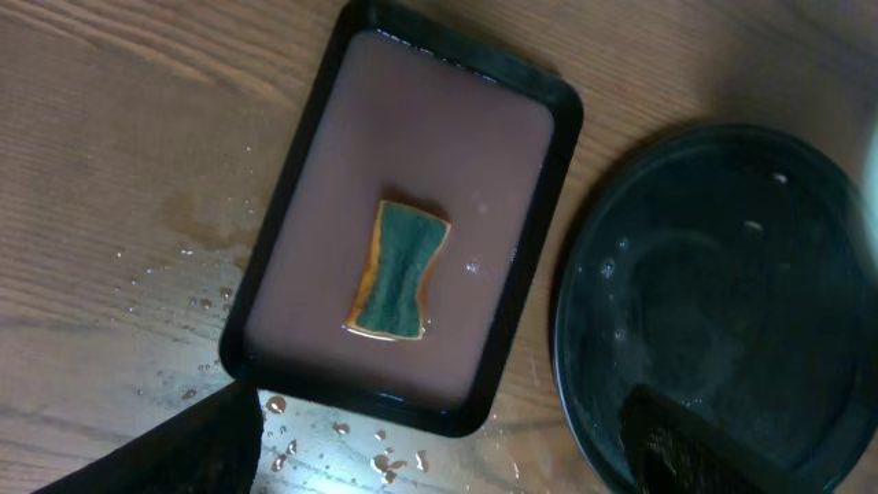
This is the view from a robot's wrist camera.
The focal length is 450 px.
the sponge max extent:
97 millimeters
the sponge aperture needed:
47 millimeters
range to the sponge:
322 millimeters
